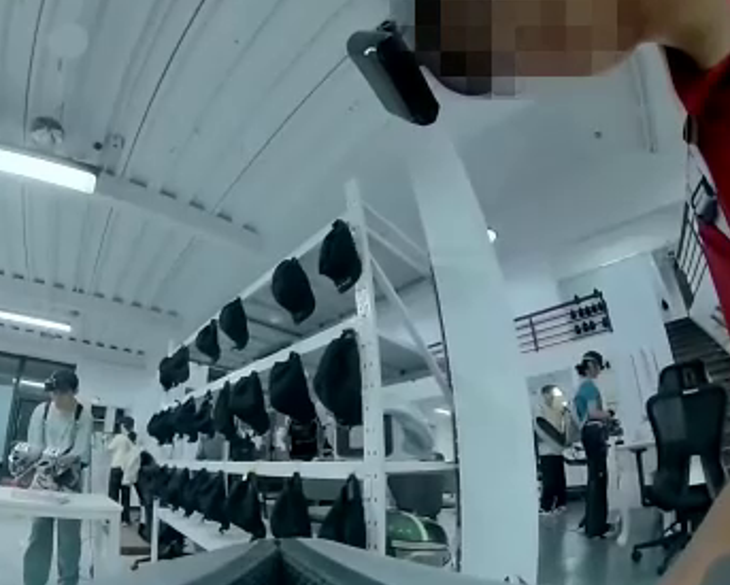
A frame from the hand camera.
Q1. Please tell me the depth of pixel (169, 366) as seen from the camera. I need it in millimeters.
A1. Roughly 1883 mm

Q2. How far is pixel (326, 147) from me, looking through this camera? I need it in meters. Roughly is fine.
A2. Roughly 2.17 m

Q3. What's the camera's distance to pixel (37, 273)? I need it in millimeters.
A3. Roughly 2400 mm

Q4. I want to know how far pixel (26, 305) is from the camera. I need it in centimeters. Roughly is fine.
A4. Roughly 258 cm

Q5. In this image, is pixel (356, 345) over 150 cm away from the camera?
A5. No

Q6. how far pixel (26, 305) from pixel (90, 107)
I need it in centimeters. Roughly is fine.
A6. Roughly 294 cm

